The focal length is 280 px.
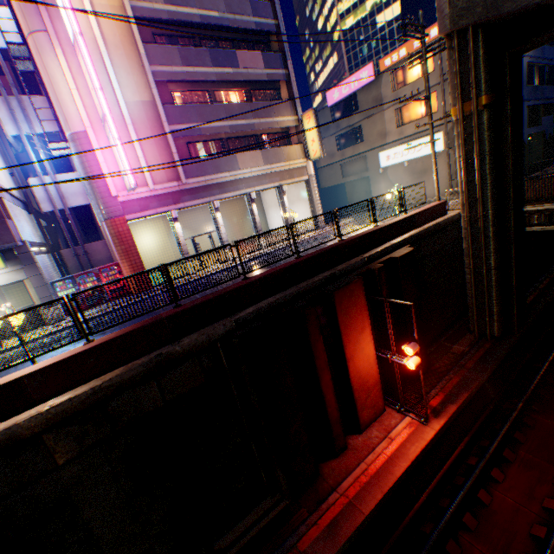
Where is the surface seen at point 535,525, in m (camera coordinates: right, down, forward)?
(7.32, 7.05, 7.84)

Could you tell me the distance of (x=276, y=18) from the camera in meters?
19.8

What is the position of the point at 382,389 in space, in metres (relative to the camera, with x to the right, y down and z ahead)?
(4.52, 4.82, 11.91)

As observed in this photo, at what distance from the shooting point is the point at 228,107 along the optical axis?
18.4 metres

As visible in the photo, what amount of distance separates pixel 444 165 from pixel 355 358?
21.5 meters

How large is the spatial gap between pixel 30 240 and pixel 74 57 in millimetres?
9785

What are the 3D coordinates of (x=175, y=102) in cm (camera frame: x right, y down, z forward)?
(-691, -1185, 1881)

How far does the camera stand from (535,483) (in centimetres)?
886

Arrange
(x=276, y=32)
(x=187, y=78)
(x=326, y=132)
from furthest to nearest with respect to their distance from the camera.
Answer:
(x=326, y=132) > (x=276, y=32) > (x=187, y=78)

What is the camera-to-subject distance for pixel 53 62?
13586 millimetres

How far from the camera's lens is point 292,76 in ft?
67.9

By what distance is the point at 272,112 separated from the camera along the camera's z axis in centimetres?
2020

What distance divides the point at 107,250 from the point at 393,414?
2023 cm

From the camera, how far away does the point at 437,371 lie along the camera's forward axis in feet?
42.3

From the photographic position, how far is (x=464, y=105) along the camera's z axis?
11750mm

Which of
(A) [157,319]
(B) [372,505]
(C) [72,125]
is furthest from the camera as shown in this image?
(C) [72,125]

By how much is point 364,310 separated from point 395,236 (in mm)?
4382

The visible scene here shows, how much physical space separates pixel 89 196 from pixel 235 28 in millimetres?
15160

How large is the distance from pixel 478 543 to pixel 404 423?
3489 millimetres

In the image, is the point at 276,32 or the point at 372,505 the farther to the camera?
the point at 276,32

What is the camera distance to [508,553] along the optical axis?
296 inches

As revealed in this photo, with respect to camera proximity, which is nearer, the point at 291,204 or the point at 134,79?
the point at 134,79
